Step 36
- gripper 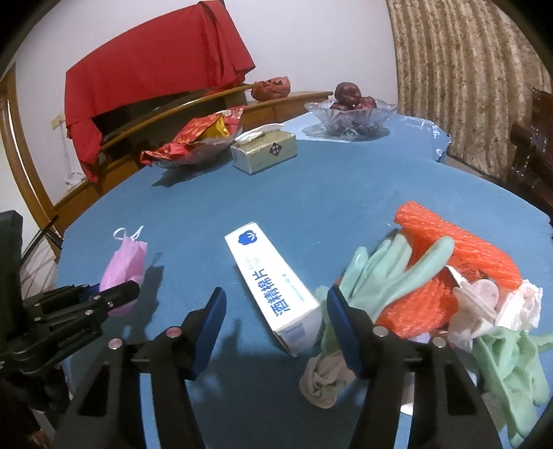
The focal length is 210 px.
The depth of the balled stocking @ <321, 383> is 0.09 meters.
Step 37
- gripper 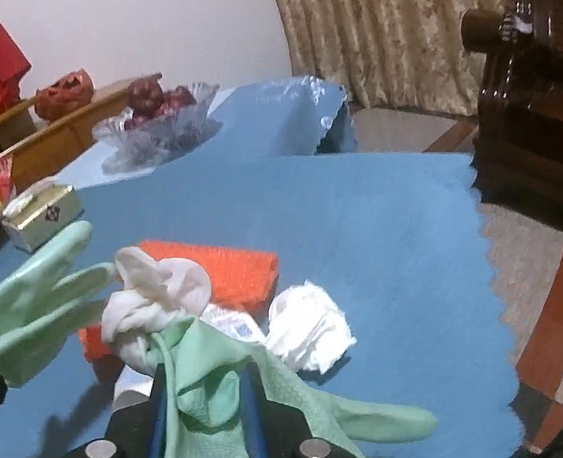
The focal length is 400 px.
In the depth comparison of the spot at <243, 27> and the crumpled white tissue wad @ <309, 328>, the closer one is the crumpled white tissue wad @ <309, 328>.
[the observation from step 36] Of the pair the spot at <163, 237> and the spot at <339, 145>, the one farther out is the spot at <339, 145>.
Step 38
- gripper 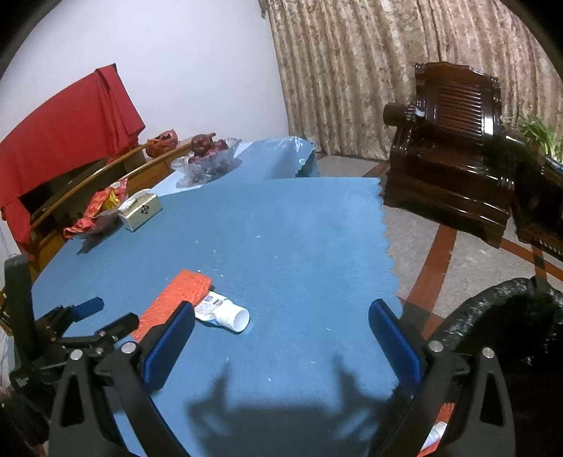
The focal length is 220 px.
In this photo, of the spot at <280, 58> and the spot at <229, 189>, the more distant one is the spot at <280, 58>.
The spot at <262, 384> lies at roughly 0.17 meters from the camera.
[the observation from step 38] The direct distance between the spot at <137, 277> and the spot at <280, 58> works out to 2.67 meters.
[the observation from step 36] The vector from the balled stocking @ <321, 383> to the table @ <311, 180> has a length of 0.31 meters.
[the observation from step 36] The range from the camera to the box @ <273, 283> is 0.13 meters.
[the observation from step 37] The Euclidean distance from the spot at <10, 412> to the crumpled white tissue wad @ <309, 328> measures 0.27 meters.
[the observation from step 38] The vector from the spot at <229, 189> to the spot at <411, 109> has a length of 1.12 meters.
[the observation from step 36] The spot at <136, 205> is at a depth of 0.45 meters.
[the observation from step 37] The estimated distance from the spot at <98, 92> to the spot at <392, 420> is 1.79 meters.
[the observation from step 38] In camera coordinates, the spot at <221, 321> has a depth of 0.21 meters.
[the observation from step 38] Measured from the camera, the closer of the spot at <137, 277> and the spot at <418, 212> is the spot at <137, 277>.
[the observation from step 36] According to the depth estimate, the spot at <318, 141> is 0.46 meters from the camera.
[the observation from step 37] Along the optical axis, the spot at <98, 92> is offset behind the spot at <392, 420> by 1.41 meters.
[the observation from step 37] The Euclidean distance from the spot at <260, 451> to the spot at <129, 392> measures 0.17 meters.
